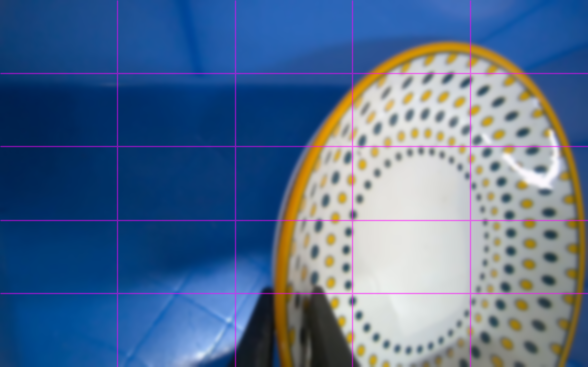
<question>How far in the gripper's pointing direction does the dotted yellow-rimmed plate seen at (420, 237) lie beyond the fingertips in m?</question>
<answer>0.042 m</answer>
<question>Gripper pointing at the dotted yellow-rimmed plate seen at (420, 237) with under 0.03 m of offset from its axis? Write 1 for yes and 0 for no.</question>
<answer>0</answer>
